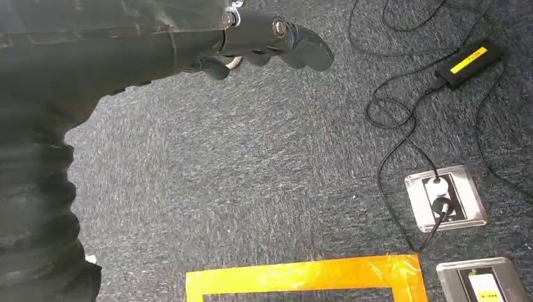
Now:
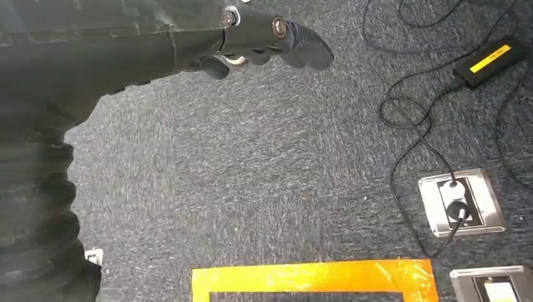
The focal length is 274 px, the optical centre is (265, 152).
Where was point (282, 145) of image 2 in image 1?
[273, 147]
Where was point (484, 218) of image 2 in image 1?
[466, 212]
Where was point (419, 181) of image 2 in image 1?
[405, 179]
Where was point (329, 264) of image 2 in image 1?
[320, 262]
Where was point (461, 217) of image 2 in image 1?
[443, 211]
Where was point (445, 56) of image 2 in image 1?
[428, 59]
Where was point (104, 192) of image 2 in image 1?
[97, 198]
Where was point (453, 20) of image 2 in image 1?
[434, 24]
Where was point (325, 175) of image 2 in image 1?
[315, 175]
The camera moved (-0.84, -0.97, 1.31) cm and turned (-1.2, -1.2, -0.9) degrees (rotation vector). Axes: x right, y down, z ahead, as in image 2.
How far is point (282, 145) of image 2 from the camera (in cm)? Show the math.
Match in image 1: (273, 147)
Lens distortion: small
Without the rotation = (273, 147) rotated by (1.2, 1.2, 0.9) degrees = (279, 141)
Shift in y = 141 - 145 = -4 px, too small to triangulate
Depth by eye: about 72.4 cm
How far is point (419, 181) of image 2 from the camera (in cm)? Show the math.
Match in image 1: (405, 179)
Lens distortion: small
Without the rotation = (405, 179) rotated by (1.2, 1.2, 0.9) degrees = (412, 176)
Shift in x = 412 - 419 = -7 px, too small to triangulate
Depth by eye: about 54.8 cm
